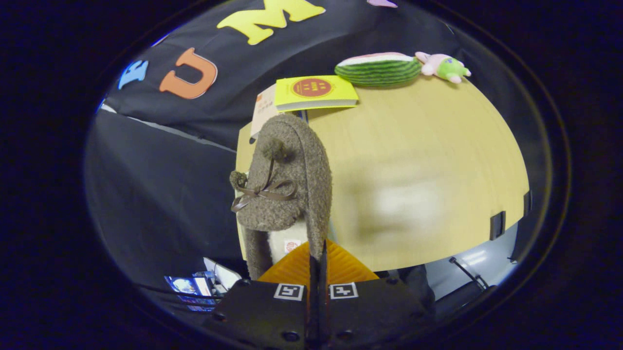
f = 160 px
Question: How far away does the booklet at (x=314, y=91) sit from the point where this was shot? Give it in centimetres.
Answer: I'd say 43.9 cm.

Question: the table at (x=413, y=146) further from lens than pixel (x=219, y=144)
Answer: no

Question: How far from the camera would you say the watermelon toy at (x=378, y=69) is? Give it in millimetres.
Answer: Its depth is about 327 mm.

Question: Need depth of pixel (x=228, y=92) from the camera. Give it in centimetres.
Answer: Looks like 58.8 cm.

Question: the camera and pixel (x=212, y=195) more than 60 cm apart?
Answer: yes

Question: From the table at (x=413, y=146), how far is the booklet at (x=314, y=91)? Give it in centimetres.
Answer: Around 35.8 cm.

